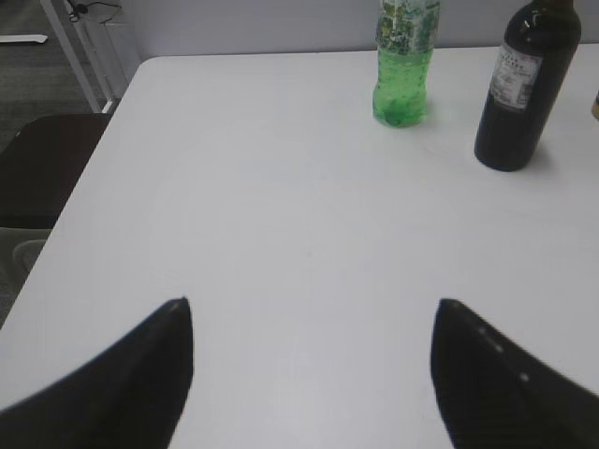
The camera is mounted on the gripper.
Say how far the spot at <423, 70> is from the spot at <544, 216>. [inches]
Approximately 7.6 inches
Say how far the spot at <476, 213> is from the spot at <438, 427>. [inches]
Approximately 8.0 inches
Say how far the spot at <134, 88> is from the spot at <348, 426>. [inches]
Approximately 19.7 inches
